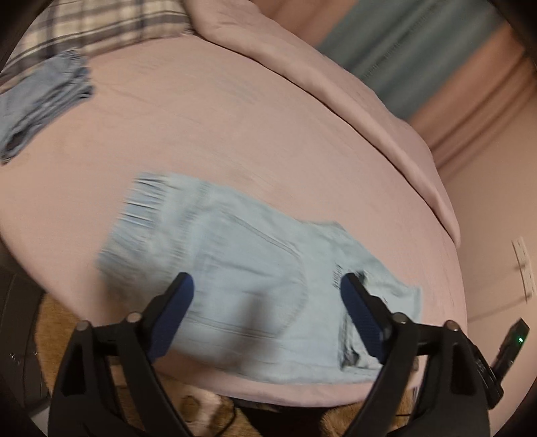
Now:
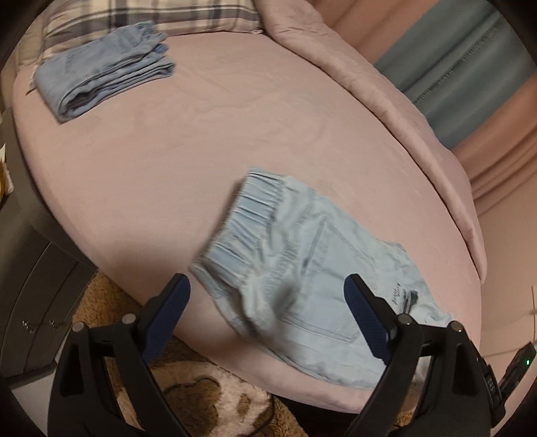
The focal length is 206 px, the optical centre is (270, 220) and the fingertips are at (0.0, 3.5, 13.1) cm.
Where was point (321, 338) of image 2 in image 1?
[236, 335]
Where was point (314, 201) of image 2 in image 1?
[208, 194]
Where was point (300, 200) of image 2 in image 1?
[186, 196]
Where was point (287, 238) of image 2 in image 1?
[171, 237]
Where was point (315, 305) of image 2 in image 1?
[220, 302]
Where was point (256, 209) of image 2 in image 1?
[139, 213]
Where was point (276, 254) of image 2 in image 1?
[162, 254]
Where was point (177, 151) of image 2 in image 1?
[88, 170]
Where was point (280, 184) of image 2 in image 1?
[163, 184]
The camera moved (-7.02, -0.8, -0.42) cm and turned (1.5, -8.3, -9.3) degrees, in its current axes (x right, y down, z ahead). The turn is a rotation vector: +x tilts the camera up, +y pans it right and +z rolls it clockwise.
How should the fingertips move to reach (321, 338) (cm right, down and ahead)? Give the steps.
In image 1: (236, 335)
Lens distortion: too large to triangulate
Depth by eye ≈ 15.6 cm
Right of the camera ≈ 4.5 cm
Down from the camera ≈ 10.3 cm
From the fingertips = (right, down, depth) − fingertips = (4.5, 10.3, 15.6) − (0.0, 3.5, 13.1) = (4.5, 6.8, 2.5) cm
Between the fingers? no
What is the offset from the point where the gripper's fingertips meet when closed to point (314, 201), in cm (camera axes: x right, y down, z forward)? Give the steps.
In image 1: (208, 194)
Lens distortion: small
Without the rotation = (208, 194) rotated by (-1.5, 8.3, 9.3) degrees = (244, 193)
Disparity in x = 244 − 314 = -70 px
Pixels from centre = 244 − 270 = -26 px
Depth = (focal length × move right − pixels from centre × move ahead) / disparity = (206 × (-7.02) − (-26) × (-0.42)) / (-70) = (-1446.12 − 10.92) / (-70) = -1457.04 / (-70) = 20.8 cm
Right of the camera ≈ 4.6 cm
Down from the camera ≈ -2.0 cm
From the fingertips = (right, down, depth) − fingertips = (4.6, -2.0, 20.8) − (0.0, 3.5, 13.1) = (4.6, -5.5, 7.7) cm
Between the fingers? no
